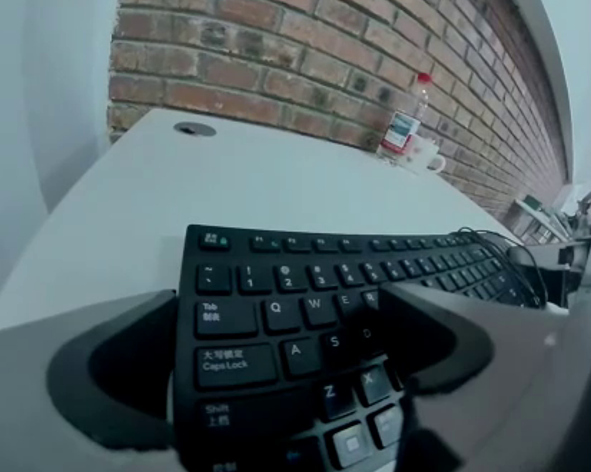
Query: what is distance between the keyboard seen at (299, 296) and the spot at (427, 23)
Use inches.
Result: It comes to 25.3 in.
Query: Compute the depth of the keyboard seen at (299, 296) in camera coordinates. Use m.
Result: Around 0.112 m.
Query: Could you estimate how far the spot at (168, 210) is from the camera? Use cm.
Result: Its depth is about 14.9 cm.
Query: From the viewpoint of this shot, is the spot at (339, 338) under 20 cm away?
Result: Yes.
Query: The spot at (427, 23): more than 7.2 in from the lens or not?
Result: Yes.
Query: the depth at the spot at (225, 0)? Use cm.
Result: It's roughly 21.3 cm from the lens.
